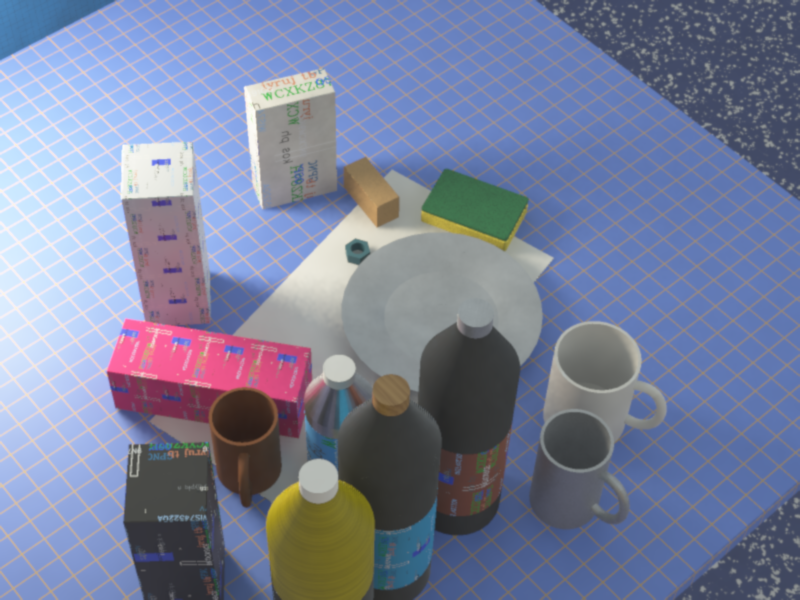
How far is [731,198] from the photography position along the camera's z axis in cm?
172.8

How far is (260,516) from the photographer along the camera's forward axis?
146.6 cm

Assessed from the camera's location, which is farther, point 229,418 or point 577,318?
point 577,318

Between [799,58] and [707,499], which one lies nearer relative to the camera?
[707,499]

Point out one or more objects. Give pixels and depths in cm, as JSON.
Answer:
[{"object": "box", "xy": [174, 521], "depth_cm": 123.9}, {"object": "mug", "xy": [243, 425], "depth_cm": 149.0}]

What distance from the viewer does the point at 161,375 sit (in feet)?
4.848

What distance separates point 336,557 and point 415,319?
1.563ft

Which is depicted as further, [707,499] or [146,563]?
[707,499]

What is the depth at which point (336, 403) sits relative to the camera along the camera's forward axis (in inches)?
54.12

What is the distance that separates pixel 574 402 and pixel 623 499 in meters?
0.115

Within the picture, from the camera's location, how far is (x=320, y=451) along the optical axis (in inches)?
56.18

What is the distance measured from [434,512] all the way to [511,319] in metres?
0.340

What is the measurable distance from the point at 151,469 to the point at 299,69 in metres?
0.721

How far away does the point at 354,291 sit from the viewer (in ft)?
5.293

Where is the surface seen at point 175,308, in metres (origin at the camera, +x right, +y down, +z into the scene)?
(-0.238, 0.009, 1.577)

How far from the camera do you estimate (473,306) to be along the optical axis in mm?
1239

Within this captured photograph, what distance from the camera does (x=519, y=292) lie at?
162.0cm

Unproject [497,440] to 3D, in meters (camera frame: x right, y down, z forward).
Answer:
(0.088, 0.126, 1.333)
